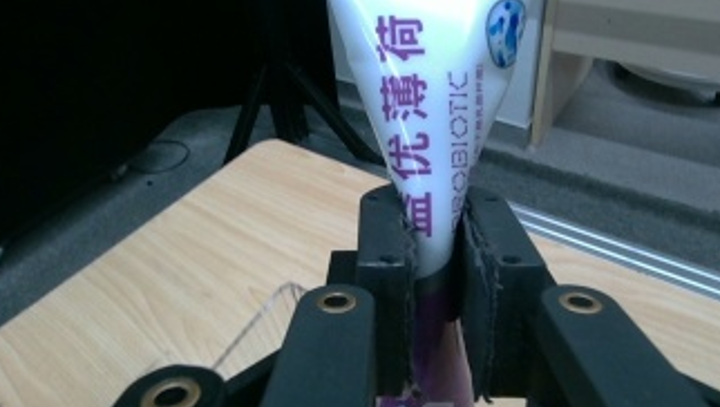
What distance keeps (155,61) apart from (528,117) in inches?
46.52

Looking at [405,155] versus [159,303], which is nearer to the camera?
[405,155]

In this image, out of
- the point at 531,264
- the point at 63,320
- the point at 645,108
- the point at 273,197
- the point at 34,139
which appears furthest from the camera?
the point at 645,108

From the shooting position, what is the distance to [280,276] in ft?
1.441

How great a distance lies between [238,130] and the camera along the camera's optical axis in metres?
1.519

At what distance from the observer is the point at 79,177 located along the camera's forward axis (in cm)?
150.9

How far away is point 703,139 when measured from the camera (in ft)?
4.697

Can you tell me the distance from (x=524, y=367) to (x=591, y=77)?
77.28 inches

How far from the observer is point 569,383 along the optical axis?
59 millimetres

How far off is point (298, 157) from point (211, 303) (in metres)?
0.211

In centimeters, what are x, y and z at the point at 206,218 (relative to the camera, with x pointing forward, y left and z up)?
(51.1, 15.7, -1.5)

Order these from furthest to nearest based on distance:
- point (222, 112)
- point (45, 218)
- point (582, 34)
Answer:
point (222, 112) > point (45, 218) > point (582, 34)

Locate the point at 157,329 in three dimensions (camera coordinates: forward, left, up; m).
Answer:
(0.411, 0.166, -0.104)

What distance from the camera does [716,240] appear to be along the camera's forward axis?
1.149 meters

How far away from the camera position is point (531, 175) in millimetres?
1409

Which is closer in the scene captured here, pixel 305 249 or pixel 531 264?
pixel 531 264

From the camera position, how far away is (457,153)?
0.081 metres

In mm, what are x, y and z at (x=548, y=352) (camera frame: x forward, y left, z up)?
(65, -26, -20)

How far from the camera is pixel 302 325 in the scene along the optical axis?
0.066 meters

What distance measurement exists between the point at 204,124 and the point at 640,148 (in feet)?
4.984

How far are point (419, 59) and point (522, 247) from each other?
0.113ft

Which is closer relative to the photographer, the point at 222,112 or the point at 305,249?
the point at 305,249
